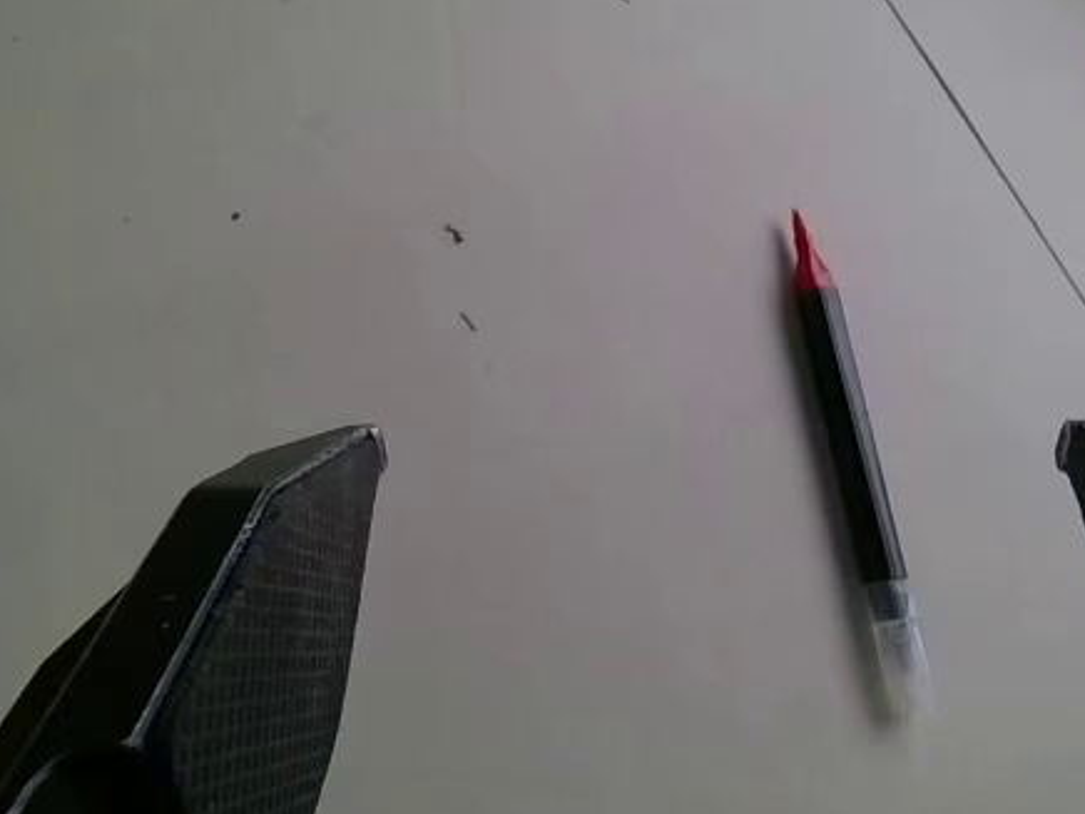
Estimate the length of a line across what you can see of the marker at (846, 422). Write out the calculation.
True size ≈ 14.0 cm
Edges: (797, 212), (914, 711)
Size in the image = √((914 - 797)² + (711 - 212)²) = 513 px
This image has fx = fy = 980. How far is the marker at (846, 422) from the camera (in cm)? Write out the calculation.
Distance = focal length · true size / size in the image = 980 · 14.0 / 513 = 26.7 cm
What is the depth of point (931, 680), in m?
0.244
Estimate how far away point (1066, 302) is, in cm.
31.4
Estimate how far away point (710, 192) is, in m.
0.285
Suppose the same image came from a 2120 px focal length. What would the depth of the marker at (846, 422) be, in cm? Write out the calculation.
Distance = focal length · true size / size in the image = 2120 · 14.0 / 513 = 57.9 cm
